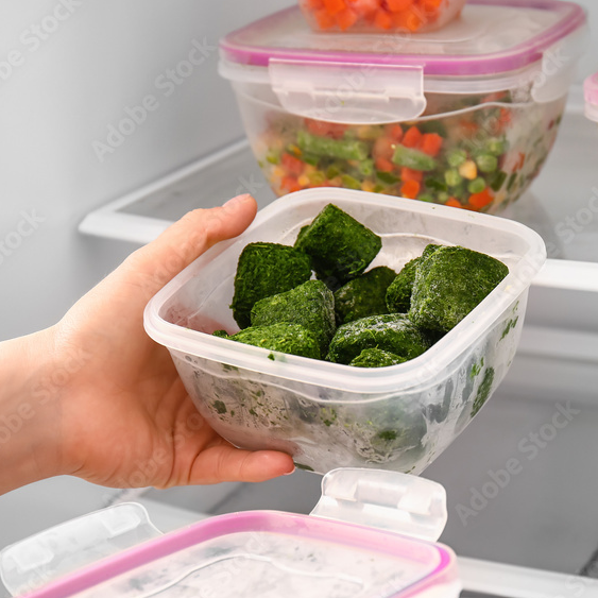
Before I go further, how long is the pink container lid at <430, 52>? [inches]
Estimated 7.3 inches.

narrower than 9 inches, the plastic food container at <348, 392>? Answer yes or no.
yes

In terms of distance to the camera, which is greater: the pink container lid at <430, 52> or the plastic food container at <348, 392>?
My answer is the pink container lid.

